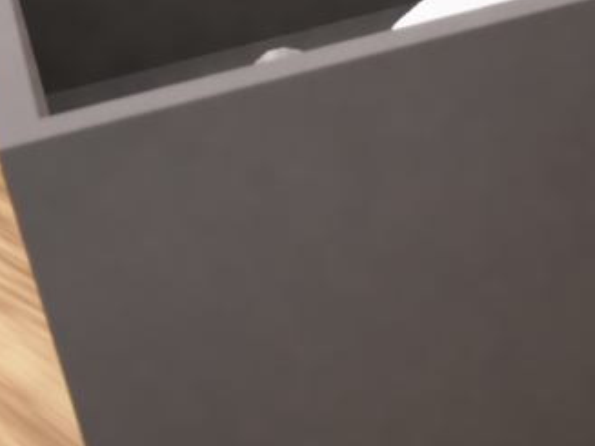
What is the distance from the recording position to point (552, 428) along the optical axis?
0.855ft

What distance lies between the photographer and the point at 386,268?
23.0 cm

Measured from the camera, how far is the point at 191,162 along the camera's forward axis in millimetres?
209

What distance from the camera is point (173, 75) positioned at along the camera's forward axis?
19.83 inches

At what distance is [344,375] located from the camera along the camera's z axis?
0.785 feet

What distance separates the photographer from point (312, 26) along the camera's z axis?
524 millimetres

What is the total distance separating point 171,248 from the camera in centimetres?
21.6

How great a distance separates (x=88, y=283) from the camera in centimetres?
21.4
